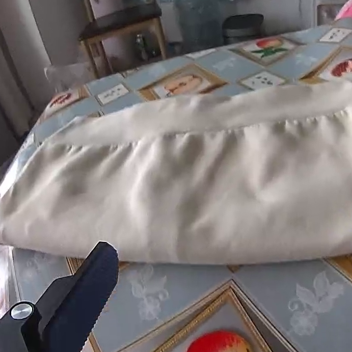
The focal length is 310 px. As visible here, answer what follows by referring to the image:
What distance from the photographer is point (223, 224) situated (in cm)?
27.4

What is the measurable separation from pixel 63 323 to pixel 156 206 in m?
0.228

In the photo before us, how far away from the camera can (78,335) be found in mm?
87

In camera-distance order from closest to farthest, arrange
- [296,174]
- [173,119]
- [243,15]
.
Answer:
[296,174]
[173,119]
[243,15]

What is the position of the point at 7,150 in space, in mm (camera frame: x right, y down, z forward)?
(-918, -121, 1508)

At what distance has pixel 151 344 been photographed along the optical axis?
9.45 inches

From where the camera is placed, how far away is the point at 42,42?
5.025 ft

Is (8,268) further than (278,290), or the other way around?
(8,268)

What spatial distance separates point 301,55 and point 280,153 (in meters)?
0.313

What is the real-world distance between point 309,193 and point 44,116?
22.10 inches

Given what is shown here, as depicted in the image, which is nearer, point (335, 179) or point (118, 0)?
point (335, 179)

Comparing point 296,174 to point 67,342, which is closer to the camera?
point 67,342

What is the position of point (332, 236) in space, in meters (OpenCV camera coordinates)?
(0.128, 0.052, 0.233)

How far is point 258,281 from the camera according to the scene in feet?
0.838

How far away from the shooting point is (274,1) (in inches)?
66.01

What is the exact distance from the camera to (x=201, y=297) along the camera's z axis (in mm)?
261

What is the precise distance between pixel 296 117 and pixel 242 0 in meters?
1.732

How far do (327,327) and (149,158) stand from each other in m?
0.256

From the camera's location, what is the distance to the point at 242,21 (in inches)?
62.48

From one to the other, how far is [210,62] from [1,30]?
1.571 metres

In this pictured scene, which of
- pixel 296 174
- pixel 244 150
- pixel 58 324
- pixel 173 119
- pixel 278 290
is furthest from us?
pixel 173 119

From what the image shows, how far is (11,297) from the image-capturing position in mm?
310

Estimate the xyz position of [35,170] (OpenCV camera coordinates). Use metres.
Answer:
(-0.207, -0.006, 0.425)
